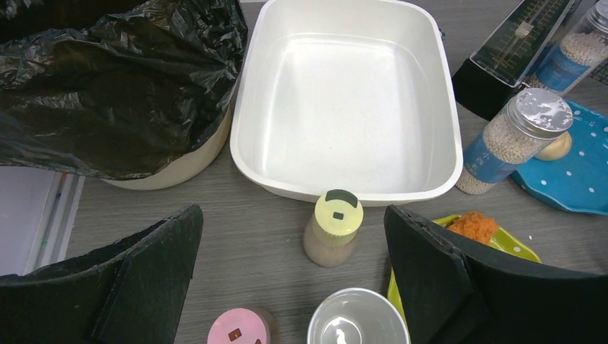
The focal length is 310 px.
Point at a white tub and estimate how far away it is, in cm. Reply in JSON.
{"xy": [345, 125], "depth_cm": 47.1}
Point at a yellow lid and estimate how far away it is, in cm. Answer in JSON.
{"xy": [338, 208], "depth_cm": 29.5}
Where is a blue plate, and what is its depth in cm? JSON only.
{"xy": [566, 182], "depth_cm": 42.8}
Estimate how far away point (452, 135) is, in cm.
37.5
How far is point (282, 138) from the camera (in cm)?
45.5
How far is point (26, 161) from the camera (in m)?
0.256
